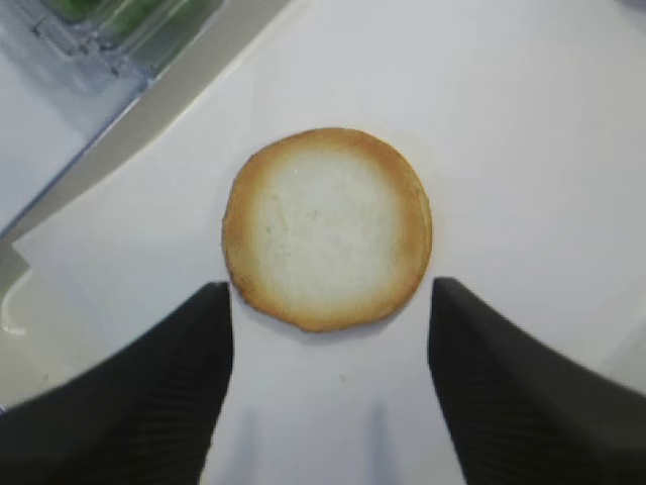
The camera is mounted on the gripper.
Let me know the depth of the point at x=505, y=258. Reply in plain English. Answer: The point at x=505, y=258 appears at a camera distance of 0.229m.
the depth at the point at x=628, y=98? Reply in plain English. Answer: Seen from the camera, the point at x=628, y=98 lies at a depth of 0.228m.
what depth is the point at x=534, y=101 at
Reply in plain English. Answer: The picture puts the point at x=534, y=101 at a depth of 0.231m.
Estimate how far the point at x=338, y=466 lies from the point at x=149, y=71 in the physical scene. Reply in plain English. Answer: The point at x=149, y=71 and the point at x=338, y=466 sit about 0.201m from each other.
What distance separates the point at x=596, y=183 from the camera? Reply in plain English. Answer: The distance between the camera and the point at x=596, y=183 comes out to 0.227m.
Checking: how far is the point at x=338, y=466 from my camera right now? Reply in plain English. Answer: The point at x=338, y=466 is at a depth of 0.231m.
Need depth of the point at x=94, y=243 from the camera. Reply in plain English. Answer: From where the picture was taken, the point at x=94, y=243 is about 0.244m away.
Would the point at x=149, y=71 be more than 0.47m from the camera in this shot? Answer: Nope
